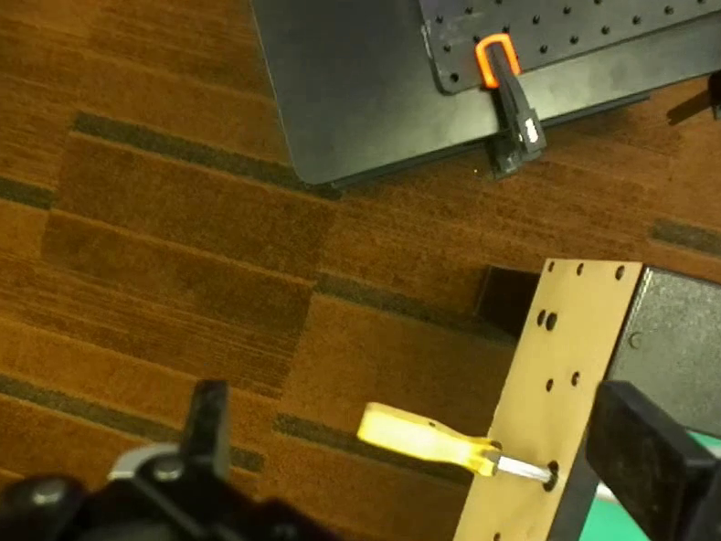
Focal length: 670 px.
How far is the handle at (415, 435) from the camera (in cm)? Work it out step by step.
Actual size ≈ 12.6 cm
Edges: (362, 419), (497, 461)
Apparent size = √((497 - 362)² + (461 - 419)²) = 141 px
Distance = focal length · actual size / apparent size = 670 · 12.6 / 141 = 59.9 cm
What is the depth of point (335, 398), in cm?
155.6
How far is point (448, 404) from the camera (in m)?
1.509
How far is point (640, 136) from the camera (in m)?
1.403
